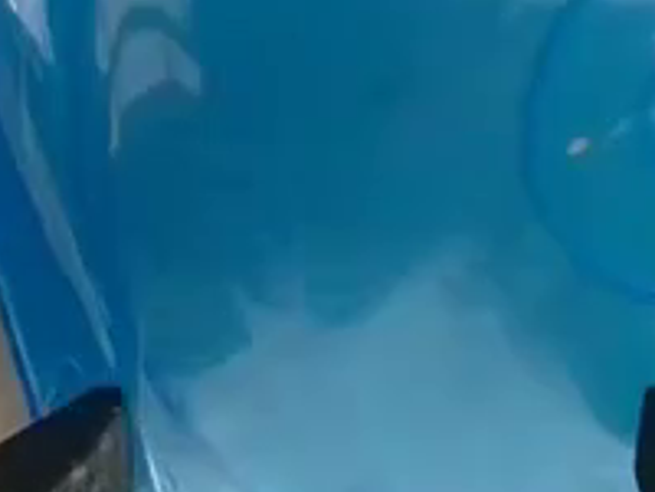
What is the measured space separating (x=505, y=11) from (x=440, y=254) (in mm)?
28

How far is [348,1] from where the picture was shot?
0.115 meters

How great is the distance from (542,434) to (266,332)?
0.121 feet

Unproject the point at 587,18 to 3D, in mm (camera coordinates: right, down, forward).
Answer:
(29, -25, 120)

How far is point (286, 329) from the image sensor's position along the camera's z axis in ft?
0.407

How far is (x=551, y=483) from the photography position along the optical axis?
0.439ft

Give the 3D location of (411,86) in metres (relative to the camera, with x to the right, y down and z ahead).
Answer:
(0.009, -0.018, 0.119)

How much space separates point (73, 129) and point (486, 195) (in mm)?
47

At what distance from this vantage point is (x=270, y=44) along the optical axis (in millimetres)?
115

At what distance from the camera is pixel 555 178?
0.409 ft

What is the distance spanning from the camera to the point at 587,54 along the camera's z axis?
12.1 cm

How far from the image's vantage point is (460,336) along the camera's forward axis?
0.420 feet

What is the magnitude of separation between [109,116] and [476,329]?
0.050 metres

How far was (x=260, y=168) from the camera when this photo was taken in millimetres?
118

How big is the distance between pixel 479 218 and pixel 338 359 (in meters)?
0.023

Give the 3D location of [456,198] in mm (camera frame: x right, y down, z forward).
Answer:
(15, -5, 124)

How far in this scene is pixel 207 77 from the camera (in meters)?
0.114
